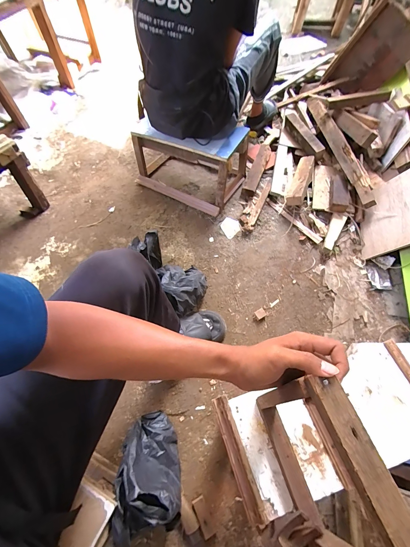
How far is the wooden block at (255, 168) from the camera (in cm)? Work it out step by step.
Opposite edges: (268, 145), (245, 197)
Physical size ≈ 26.7 cm
Apparent size = sqrt((268 - 245)^2 + (197 - 145)^2) = 57 px
Focal length ≈ 250 px
Depth = focal length * physical size / apparent size = 250 * 26.7 / 57 = 117.1 cm
